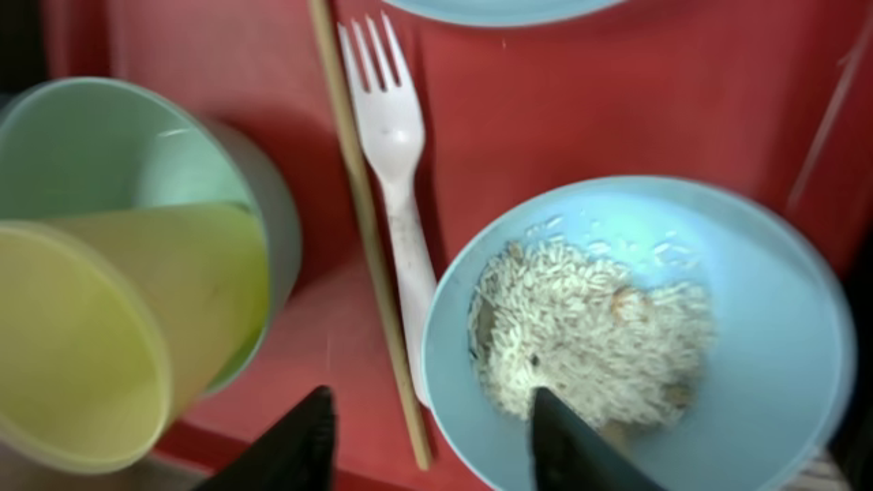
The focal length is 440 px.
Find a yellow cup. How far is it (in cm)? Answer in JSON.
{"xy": [134, 295], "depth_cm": 11.3}
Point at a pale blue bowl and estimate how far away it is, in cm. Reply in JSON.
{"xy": [765, 415], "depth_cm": 14.4}
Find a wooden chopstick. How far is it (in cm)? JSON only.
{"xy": [368, 210], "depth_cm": 17.6}
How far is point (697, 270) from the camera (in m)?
0.154
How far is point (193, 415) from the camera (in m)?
0.233
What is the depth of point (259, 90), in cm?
17.6
